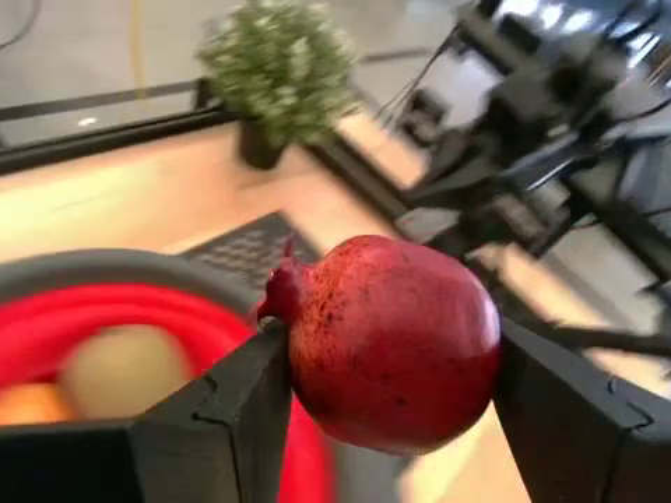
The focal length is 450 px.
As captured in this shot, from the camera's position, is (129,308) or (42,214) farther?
(42,214)

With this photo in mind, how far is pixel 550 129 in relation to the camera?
37.0 centimetres

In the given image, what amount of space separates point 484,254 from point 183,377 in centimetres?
53.0

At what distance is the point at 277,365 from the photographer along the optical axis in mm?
83

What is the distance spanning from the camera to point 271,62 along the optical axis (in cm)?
48.8

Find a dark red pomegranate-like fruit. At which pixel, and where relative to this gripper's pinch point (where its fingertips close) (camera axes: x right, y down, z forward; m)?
[387, 343], offset (-0.004, -0.004, -0.028)

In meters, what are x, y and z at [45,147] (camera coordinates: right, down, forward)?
(-0.320, -0.115, 0.508)

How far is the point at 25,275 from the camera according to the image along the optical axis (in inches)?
7.78

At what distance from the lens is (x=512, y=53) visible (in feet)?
3.146

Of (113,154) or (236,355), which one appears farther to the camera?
(113,154)

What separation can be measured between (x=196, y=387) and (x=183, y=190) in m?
0.524

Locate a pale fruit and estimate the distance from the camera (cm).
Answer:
(123, 370), 19.9 cm

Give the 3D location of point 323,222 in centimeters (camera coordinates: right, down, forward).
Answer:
(-1.6, -3.9, 61.5)

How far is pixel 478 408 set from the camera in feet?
0.283

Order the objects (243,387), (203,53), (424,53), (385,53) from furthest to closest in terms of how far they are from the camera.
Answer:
(424,53), (385,53), (203,53), (243,387)

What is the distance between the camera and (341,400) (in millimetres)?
82

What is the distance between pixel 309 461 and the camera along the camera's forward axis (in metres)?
0.203

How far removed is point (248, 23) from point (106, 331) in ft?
1.270

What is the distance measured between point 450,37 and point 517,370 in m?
1.174
